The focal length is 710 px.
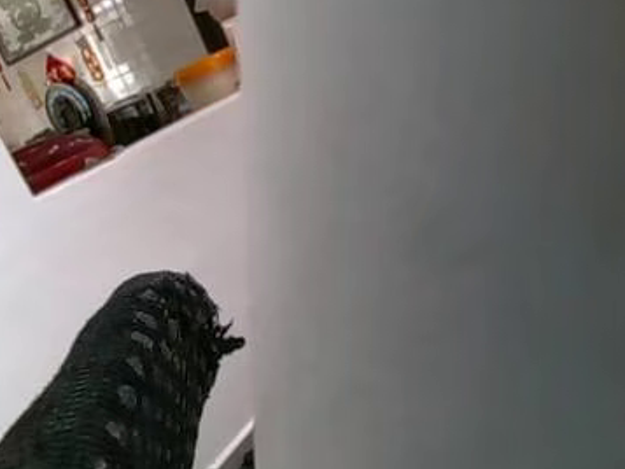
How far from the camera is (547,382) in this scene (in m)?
0.055

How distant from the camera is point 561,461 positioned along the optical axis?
57mm

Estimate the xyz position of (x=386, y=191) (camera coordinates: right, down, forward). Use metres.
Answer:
(0.006, -0.003, 0.056)

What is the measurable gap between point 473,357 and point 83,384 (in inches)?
1.84

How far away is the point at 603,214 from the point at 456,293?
0.012 meters

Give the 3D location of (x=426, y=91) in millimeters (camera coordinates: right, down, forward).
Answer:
(8, -11, 53)

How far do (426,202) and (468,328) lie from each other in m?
0.011

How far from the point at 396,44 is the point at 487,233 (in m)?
0.016

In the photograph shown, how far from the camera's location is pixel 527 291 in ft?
0.175

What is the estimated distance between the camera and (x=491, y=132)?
5.1 cm

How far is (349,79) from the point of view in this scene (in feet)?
0.185

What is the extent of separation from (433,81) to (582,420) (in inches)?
1.15

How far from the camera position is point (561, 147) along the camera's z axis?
50 mm

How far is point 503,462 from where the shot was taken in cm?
5.8

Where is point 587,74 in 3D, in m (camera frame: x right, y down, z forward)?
(0.019, -0.011, 0.048)

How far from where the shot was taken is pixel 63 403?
2.70 inches

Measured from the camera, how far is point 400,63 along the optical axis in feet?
0.176
